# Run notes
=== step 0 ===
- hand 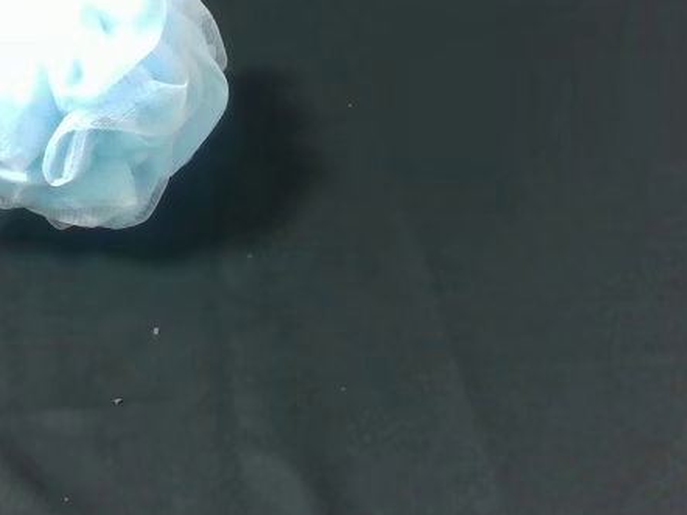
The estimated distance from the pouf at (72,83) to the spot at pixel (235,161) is 0.112 m.
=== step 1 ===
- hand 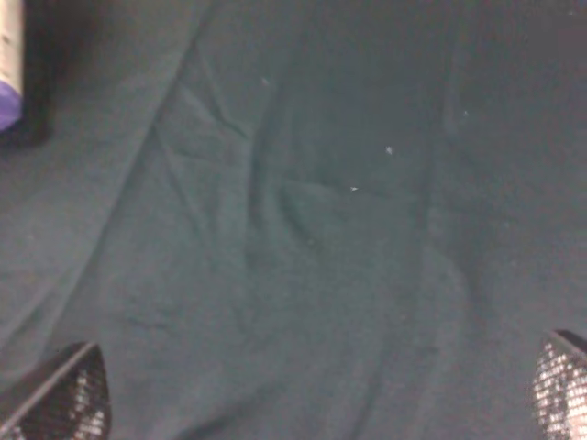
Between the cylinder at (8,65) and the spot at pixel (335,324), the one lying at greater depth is the cylinder at (8,65).
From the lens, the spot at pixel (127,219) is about 0.377 m away.
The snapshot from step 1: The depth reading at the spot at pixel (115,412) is 0.326 m.
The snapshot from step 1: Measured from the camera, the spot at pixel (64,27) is 0.455 m away.
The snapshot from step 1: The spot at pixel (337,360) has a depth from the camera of 0.326 m.
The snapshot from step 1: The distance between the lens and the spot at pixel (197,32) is 0.439 m.
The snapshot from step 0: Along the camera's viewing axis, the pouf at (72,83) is 0.403 m out.
